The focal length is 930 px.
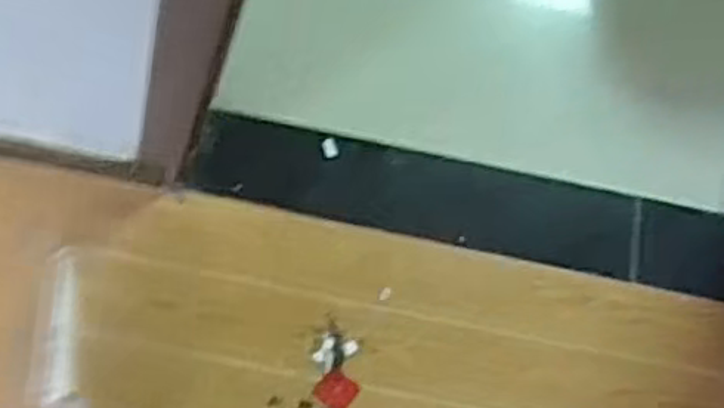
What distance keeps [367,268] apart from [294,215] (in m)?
0.112

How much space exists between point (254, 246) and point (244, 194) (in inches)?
2.59

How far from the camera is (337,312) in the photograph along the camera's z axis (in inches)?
46.10

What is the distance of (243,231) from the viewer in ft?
3.782

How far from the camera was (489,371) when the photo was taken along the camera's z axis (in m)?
1.157

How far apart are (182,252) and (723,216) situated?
2.166 ft

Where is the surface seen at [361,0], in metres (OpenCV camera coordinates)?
(-0.005, -0.274, 1.291)

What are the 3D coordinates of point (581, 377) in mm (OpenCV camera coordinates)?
(250, 203, 1132)

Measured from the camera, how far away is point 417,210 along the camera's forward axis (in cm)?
123.8

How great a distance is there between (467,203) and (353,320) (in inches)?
8.58

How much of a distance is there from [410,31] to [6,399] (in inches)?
28.41

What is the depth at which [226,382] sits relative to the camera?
1.068m

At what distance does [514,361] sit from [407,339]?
0.128m

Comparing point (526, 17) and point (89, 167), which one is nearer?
point (89, 167)

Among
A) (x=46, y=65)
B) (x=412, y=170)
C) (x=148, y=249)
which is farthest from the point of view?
(x=412, y=170)

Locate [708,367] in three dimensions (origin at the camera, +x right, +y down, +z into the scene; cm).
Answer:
(42.0, 20.3, 122.9)

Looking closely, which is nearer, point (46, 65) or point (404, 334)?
point (46, 65)

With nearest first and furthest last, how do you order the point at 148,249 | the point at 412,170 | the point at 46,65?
1. the point at 46,65
2. the point at 148,249
3. the point at 412,170

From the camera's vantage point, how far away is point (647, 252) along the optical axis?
123.8cm

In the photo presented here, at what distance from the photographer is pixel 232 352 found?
1147 millimetres

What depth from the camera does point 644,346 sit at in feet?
3.957

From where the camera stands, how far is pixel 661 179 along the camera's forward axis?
1.242 m
